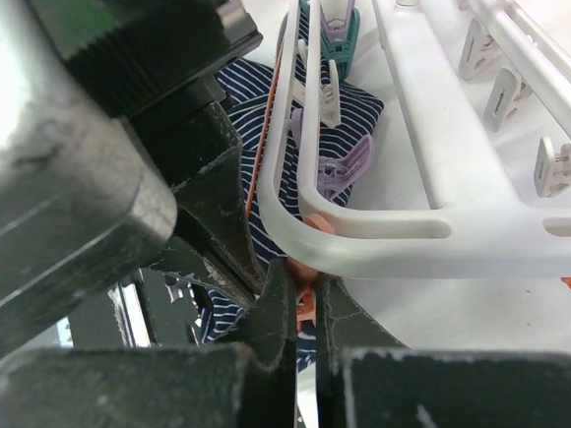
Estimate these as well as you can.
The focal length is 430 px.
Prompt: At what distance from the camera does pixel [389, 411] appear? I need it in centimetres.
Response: Approx. 3.0 centimetres

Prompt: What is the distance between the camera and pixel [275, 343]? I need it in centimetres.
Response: Approx. 7.7 centimetres

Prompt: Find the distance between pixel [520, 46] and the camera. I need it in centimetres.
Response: Approx. 18.2 centimetres

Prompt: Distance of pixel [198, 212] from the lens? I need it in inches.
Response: Approx. 4.8 inches

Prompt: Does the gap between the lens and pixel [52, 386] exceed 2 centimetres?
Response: Yep

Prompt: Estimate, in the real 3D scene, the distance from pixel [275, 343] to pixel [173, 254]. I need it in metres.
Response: Approx. 0.066 metres

